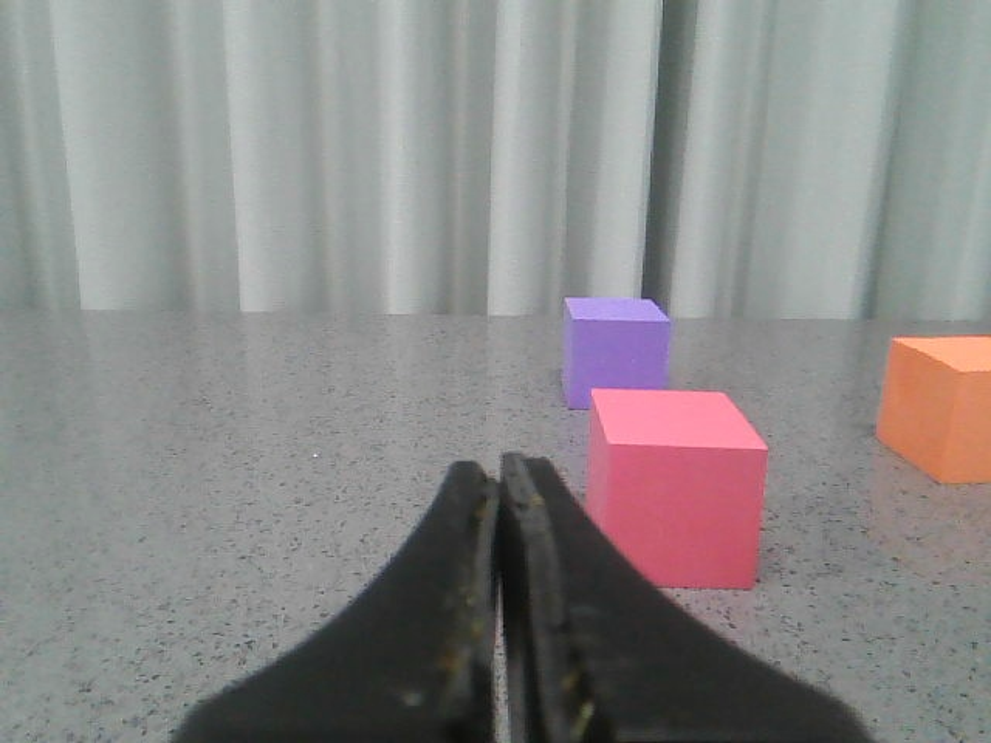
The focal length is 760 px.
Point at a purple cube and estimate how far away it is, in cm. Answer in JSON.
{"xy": [617, 336], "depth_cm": 46.9}
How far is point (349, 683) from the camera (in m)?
0.06
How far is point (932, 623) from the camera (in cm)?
28.0
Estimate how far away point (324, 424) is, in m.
0.45
